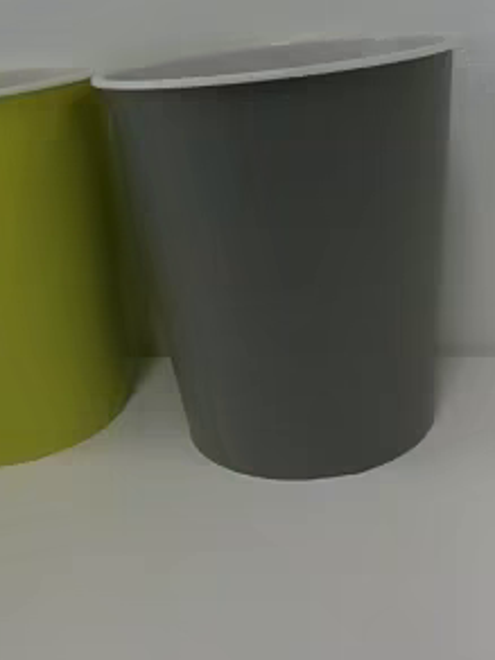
* **the spot at <89, 109> depth (from camera) (cm):** 52.3
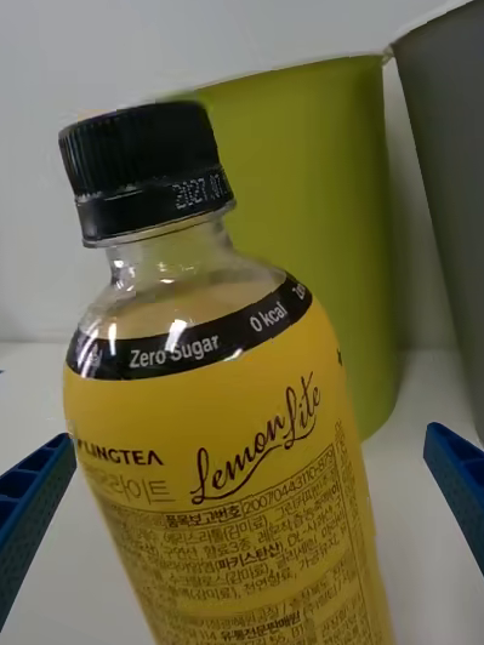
* **the spot at <283, 226> depth (from camera) (cm):** 24.0
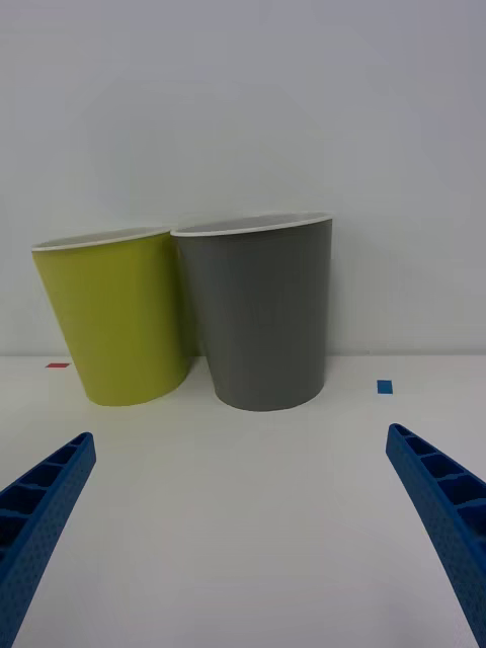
* **the spot at <31, 356> depth (from camera) (cm):** 78.3
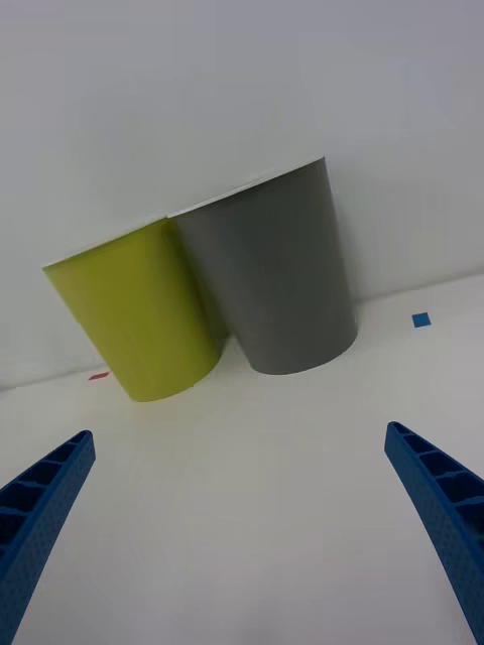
* **the spot at <101, 437> depth (from camera) (cm):** 52.2
